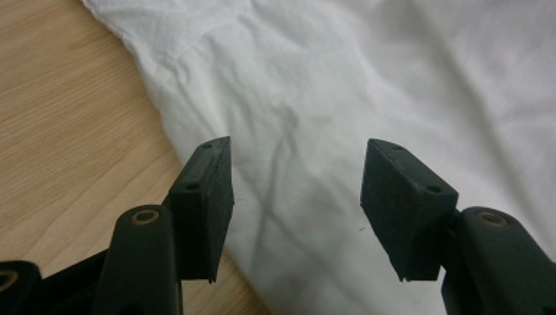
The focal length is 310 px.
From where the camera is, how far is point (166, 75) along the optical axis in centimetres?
17.9

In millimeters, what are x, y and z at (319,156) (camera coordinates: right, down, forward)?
(21, 0, 157)

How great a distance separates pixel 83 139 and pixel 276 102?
0.342 ft

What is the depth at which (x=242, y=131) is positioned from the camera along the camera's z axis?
165 mm

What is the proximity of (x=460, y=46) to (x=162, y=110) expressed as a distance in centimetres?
18.9

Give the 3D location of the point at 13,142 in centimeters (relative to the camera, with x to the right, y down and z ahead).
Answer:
(-13.9, -0.8, 15.8)

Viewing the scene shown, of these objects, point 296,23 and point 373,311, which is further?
point 296,23

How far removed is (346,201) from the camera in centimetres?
14.7

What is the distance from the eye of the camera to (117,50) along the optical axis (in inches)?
7.52

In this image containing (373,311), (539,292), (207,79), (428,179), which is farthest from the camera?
(207,79)

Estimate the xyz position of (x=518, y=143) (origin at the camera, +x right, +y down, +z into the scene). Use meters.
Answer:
(0.129, -0.007, 0.169)

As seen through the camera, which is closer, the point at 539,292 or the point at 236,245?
the point at 539,292

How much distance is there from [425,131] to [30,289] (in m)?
0.179

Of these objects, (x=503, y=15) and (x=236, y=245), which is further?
(x=503, y=15)

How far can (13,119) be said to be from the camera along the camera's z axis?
16.4 centimetres

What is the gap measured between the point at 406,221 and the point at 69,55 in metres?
0.211

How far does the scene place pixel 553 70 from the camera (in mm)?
192

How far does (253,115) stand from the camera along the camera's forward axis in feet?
0.553

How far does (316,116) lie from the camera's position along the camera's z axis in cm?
16.7

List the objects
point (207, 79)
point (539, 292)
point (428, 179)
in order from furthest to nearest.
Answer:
point (207, 79), point (428, 179), point (539, 292)

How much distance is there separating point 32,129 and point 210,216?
5.74 inches

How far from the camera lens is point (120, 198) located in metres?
0.147

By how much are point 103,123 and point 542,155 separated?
9.24 inches
